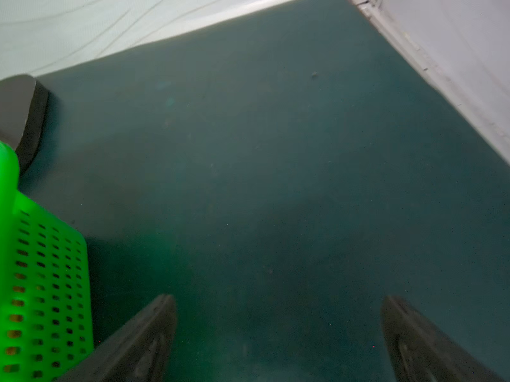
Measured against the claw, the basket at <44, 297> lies left.
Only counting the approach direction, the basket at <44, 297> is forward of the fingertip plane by 3.1 cm.
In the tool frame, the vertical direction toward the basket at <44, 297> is down.
